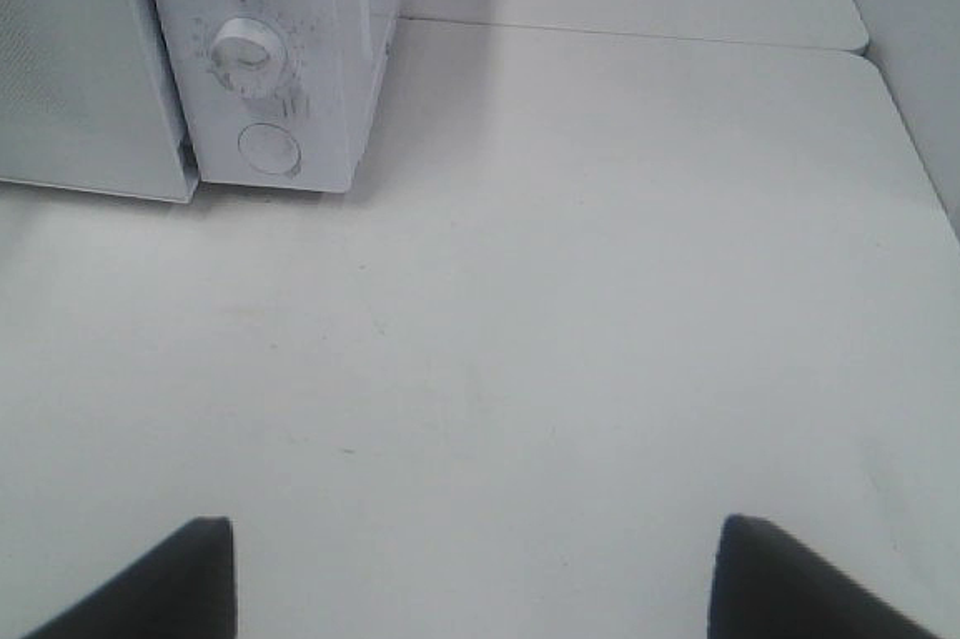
I need the offset from my fingertips to the round button seen at x=268, y=147 along my own left/right, up/down and forward/back axes. Report lengths in inches. 4.5 inches to the left, 0.6 inches up and 16.0 inches forward to get there.
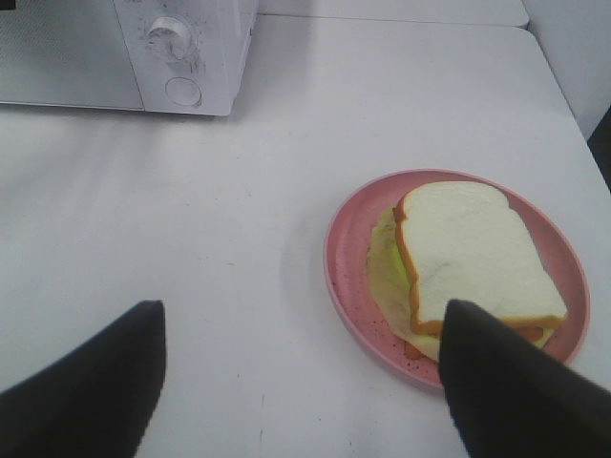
I need the offset from my fingertips to the round button seen at x=183, y=91 along my own left/right, up/down and forward/back axes. Report lengths in inches. 4.6 inches to the left, 0.5 inches up and 16.0 inches forward to get there.
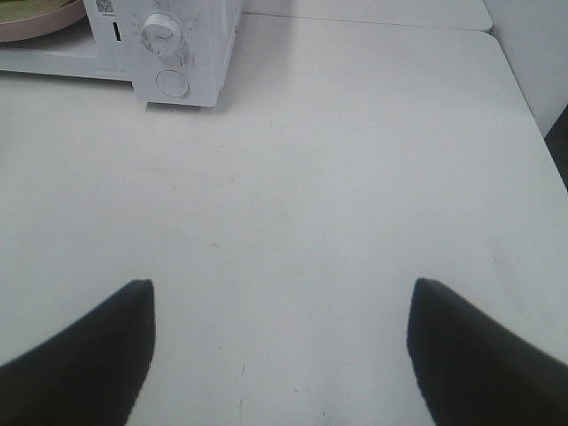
I need the offset from my fingertips to the round button seen at x=172, y=83 along my own left/right, up/down and forward/back axes. Report lengths in inches. 4.5 inches to the left, 0.5 inches up and 16.0 inches forward to get there.
